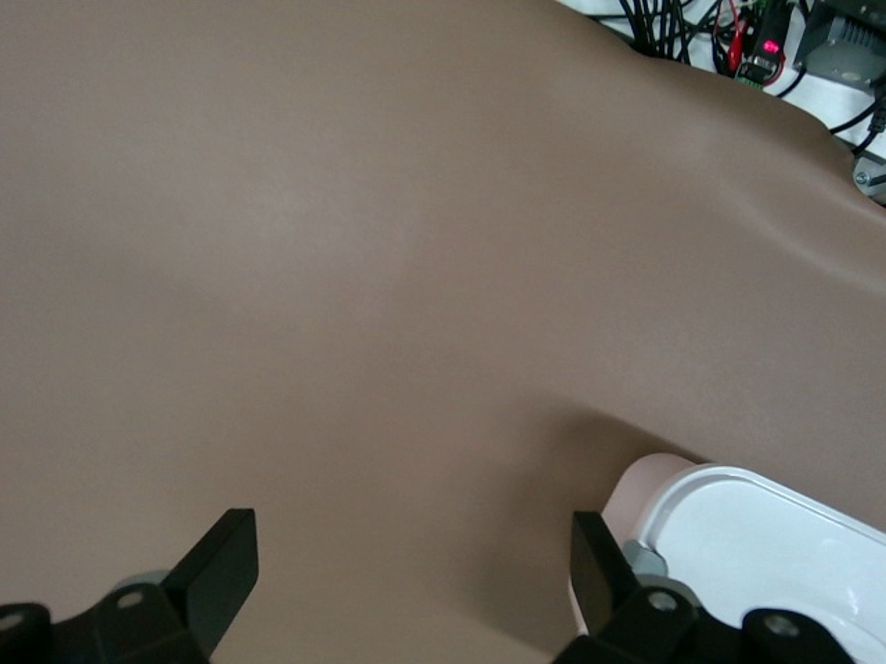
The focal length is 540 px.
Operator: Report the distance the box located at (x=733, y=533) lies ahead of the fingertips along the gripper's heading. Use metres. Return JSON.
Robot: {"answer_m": 0.233}
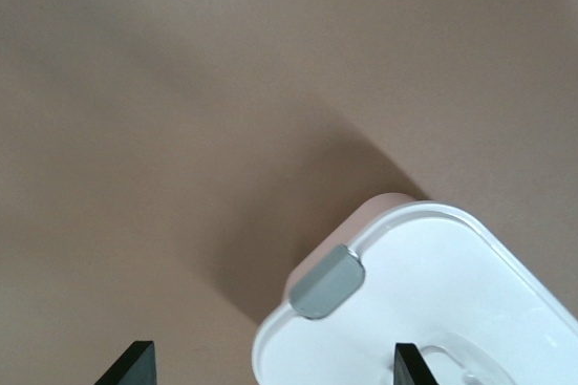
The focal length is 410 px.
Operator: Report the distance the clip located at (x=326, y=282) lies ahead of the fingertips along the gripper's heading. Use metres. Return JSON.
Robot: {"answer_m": 0.153}
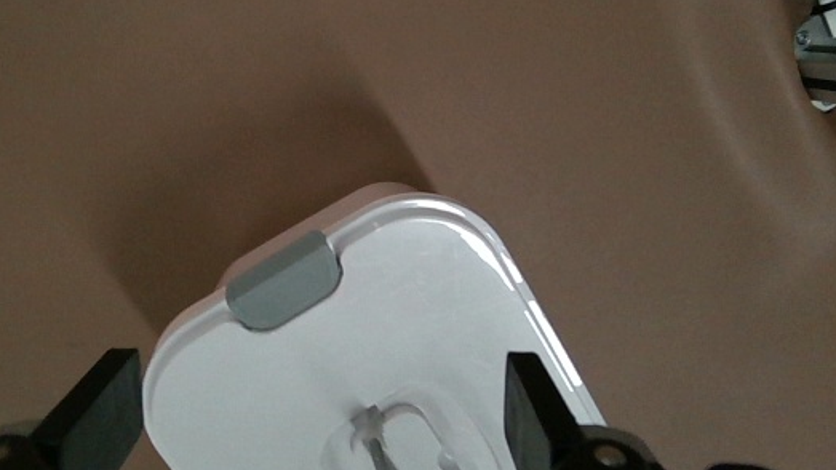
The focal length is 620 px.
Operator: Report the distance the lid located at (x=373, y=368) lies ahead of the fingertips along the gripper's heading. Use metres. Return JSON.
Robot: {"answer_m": 0.198}
